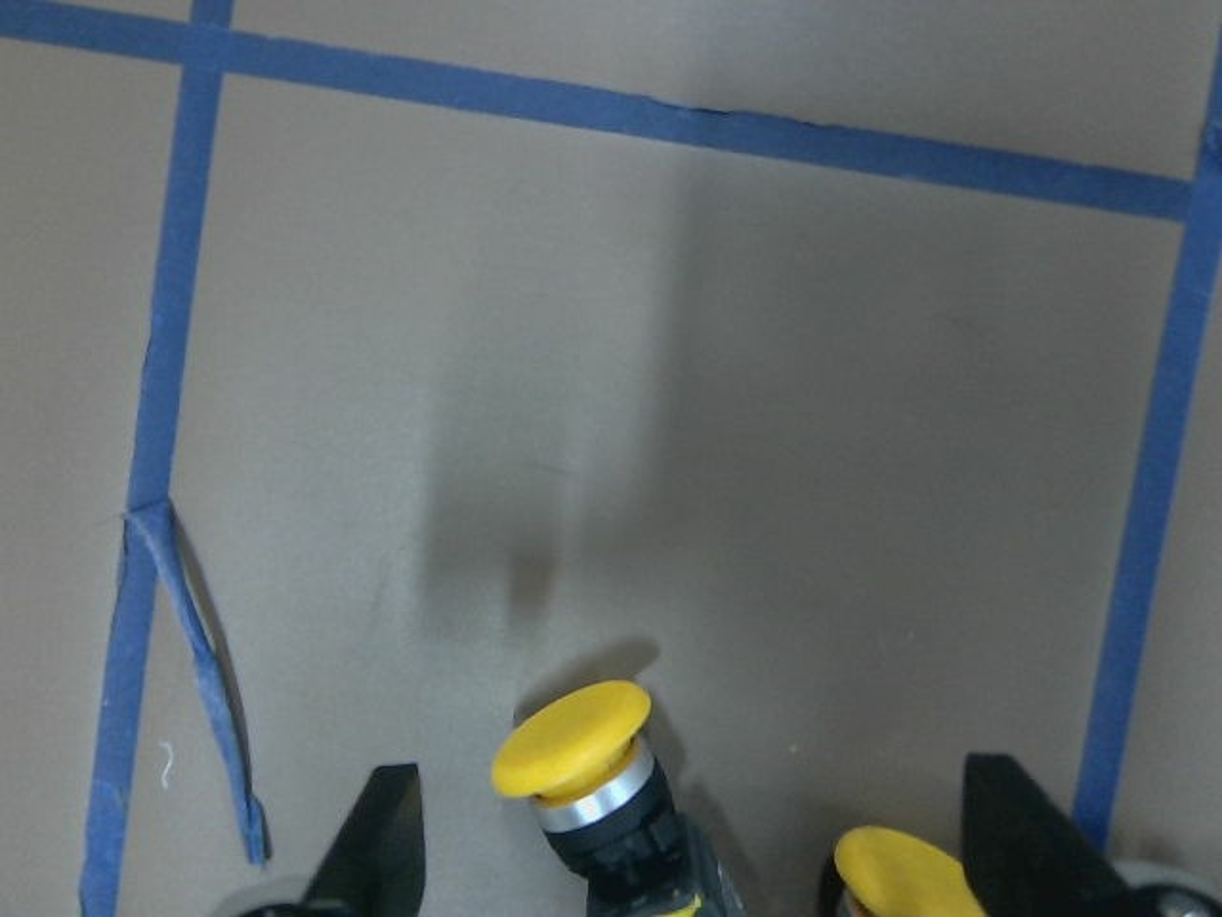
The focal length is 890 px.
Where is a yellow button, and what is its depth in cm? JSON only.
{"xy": [575, 744], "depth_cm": 18.5}
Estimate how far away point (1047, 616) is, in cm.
21.5
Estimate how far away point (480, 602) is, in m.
0.216
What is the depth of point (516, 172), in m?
0.210
